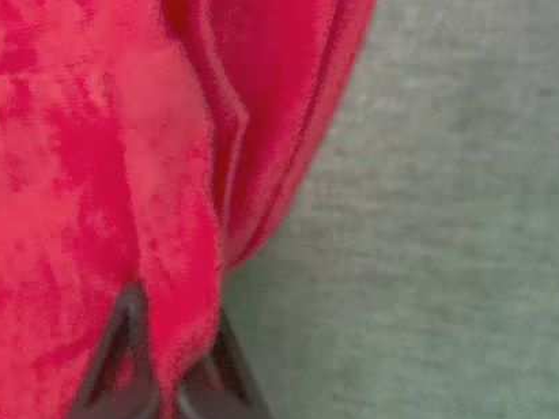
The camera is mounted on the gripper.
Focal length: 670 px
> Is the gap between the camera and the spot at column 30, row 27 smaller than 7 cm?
no
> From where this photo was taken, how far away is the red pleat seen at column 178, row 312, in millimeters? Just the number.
87
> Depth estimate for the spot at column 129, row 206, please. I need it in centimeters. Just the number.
9.3
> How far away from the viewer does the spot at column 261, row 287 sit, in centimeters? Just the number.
9.3
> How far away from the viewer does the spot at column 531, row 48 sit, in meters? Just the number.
0.089
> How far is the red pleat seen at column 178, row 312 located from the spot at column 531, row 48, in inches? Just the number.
2.1
